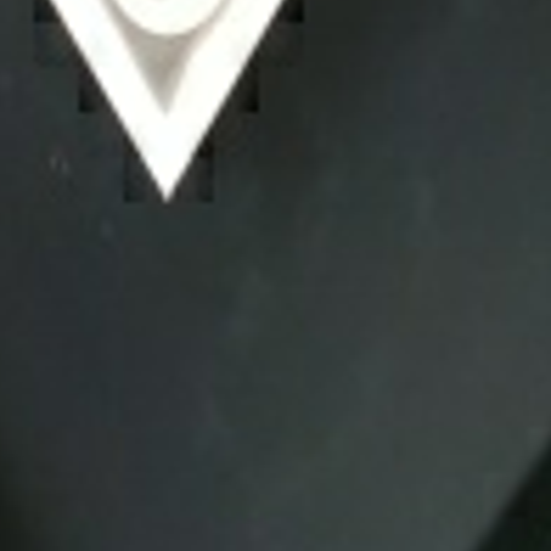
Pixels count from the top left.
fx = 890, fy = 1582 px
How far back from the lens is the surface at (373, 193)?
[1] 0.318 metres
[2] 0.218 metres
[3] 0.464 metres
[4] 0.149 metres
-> 2
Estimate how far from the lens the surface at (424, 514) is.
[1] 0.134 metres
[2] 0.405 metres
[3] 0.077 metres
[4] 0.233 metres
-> 4
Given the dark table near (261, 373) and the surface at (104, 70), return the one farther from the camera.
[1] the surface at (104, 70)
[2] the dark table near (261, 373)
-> 2
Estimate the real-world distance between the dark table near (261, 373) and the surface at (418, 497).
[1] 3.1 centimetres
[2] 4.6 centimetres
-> 2
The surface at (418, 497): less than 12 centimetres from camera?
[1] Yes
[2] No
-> 2
